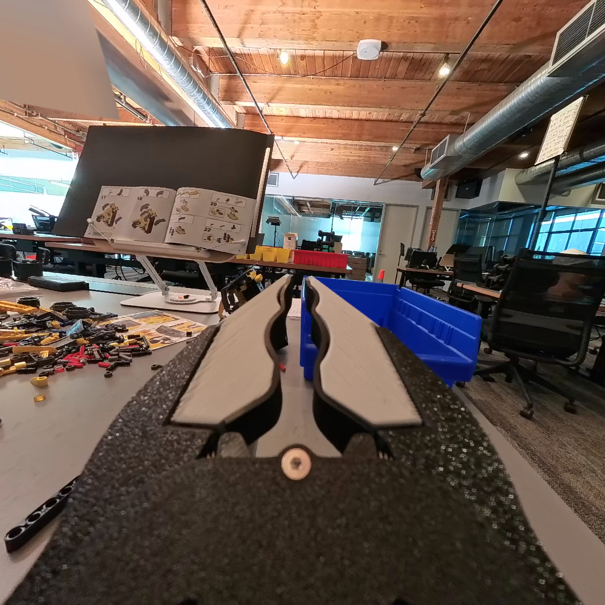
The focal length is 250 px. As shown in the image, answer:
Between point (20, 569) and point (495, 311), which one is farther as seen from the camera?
point (495, 311)

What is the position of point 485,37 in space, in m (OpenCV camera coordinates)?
(1.863, -2.700, 2.585)

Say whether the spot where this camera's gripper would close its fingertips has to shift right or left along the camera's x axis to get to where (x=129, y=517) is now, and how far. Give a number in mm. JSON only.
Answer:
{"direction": "left", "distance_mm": 30}

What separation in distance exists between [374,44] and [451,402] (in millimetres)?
3824

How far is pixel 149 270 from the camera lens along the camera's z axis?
2.017 ft

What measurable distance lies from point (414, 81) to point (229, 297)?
16.456 feet

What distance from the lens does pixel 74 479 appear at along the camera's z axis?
16.2 cm

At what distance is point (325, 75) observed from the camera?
12.579ft

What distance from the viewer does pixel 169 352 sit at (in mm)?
362

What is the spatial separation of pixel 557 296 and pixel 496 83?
13.038 feet

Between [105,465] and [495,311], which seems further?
[495,311]

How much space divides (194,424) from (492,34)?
4202 millimetres

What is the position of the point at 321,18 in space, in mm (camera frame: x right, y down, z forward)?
(202, -3011, 2693)

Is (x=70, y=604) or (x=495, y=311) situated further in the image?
(x=495, y=311)

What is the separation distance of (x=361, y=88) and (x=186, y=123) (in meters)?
2.786

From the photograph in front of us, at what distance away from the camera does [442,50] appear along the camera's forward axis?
8.946 ft

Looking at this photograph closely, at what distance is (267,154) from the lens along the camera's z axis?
0.559m

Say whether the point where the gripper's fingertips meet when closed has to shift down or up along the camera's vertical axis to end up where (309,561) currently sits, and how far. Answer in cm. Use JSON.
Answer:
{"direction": "down", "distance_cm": 5.5}

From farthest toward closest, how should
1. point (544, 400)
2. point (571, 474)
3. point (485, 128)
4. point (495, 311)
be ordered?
point (485, 128), point (544, 400), point (495, 311), point (571, 474)

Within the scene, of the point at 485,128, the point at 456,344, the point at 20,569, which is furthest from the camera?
the point at 485,128

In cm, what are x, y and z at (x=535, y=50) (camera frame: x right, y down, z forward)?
(241.5, -261.5, 263.4)

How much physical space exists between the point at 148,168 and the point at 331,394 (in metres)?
0.690

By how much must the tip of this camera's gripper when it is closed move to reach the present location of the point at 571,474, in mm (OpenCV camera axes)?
(1217, 791, 997)

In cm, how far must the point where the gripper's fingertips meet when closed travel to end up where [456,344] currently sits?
27.2

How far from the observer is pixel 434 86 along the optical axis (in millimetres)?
3714

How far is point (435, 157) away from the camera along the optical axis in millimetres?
4718

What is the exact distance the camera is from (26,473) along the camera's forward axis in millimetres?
169
